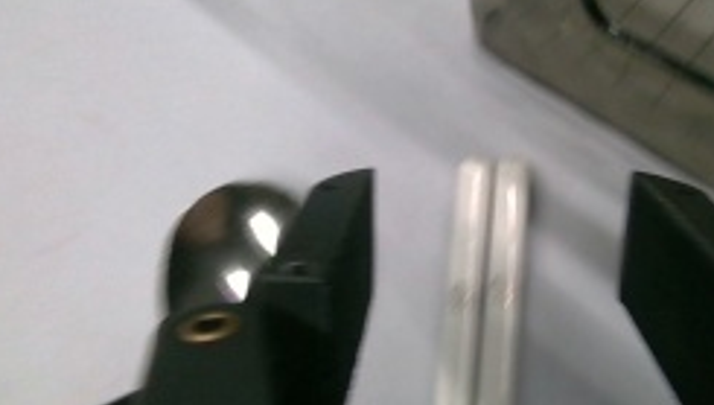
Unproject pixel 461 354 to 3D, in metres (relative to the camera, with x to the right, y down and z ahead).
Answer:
(0.019, 0.028, 0.115)

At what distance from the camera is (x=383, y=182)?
146mm

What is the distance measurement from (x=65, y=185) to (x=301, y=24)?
0.071 meters

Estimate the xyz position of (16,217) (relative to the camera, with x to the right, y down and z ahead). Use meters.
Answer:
(-0.081, 0.003, 0.164)

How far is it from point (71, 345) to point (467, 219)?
0.294ft

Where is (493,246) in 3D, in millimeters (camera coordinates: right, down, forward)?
(27, 9, 123)

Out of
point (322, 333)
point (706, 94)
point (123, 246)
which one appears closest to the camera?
point (322, 333)

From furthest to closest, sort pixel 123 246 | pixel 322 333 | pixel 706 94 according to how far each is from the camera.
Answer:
pixel 123 246
pixel 706 94
pixel 322 333

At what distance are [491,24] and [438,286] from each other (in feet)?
0.206

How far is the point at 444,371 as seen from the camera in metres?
0.116

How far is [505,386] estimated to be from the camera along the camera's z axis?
0.112 metres

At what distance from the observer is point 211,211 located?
131 mm

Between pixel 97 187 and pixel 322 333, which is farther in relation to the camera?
pixel 97 187

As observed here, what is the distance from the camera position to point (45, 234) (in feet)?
0.524

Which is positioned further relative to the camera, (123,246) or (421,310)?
(123,246)

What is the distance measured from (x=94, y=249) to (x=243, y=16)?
0.072 m

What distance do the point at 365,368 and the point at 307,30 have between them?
90 millimetres

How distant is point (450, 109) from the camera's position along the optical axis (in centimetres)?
15.0

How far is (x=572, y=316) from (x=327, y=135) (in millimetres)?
70

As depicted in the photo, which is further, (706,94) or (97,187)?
(97,187)

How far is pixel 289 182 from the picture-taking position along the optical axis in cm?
15.1

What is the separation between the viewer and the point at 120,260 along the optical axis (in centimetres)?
15.2

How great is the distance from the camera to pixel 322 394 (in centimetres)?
6.6
